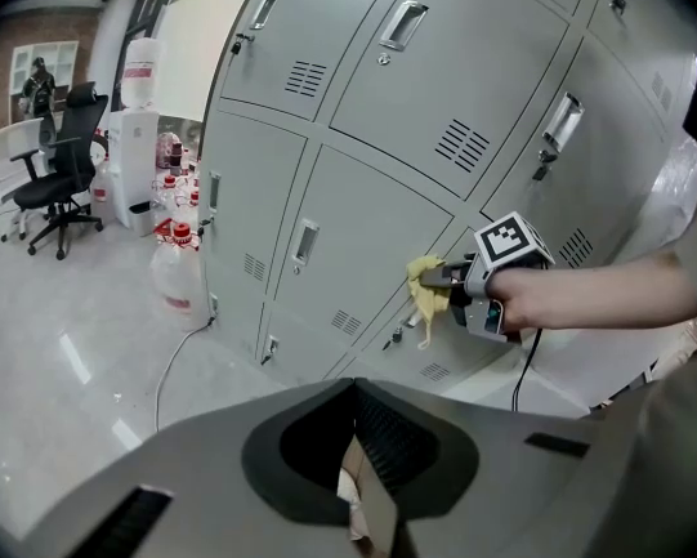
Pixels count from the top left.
Query: what's the real distance the cloth at pixel (427, 286) to the lockers at pixel (358, 201)
In cm, please. Answer in a sentence.
Result: It's about 19.4 centimetres.
Query: What's the distance to the lockers at pixel (358, 201) from the camera position, in cm? Tell me briefly.
Result: 34.2 centimetres, roughly.
Query: Estimate the distance between the camera and the cloth at pixel (427, 286). In cm, please. Answer in a sentence.
Result: Its depth is about 32.2 centimetres.
Query: Give the depth of the spot at (361, 271) relative to the camera. In cm, please. Tell me briefly.
Result: About 41.0 centimetres.
